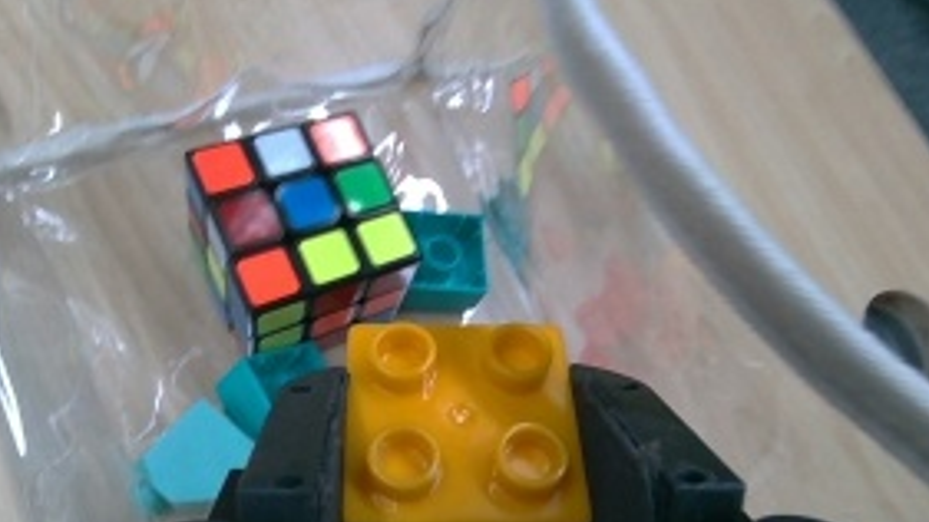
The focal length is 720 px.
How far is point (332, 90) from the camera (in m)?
0.294
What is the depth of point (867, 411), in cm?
7.2
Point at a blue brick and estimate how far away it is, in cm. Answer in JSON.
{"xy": [203, 447], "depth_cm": 21.1}
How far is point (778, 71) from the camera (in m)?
0.357
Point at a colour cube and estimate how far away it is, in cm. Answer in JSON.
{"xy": [299, 229], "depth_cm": 21.0}
